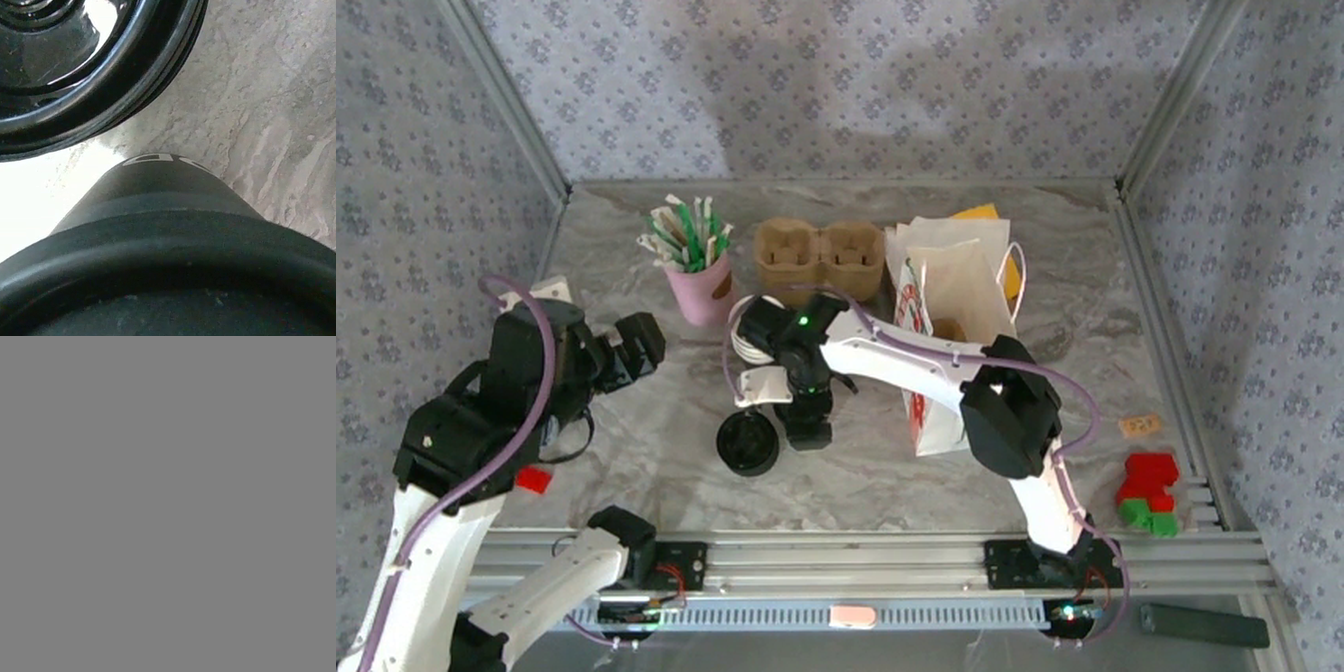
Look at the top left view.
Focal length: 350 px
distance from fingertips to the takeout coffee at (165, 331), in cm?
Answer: about 4.8 centimeters
